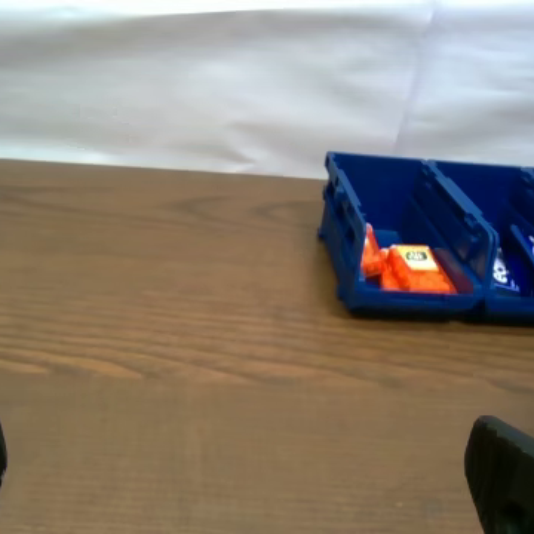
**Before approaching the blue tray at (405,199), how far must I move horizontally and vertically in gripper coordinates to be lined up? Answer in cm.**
15.4 centimeters right, then 7.8 centimeters down

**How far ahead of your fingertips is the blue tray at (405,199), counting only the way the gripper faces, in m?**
about 0.397 meters

